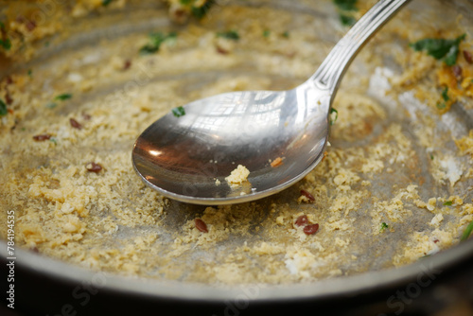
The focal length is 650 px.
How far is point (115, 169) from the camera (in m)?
0.211
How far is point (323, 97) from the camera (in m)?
0.210
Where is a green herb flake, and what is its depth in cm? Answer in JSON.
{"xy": [440, 48], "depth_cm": 23.1}
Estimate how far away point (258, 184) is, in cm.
19.6
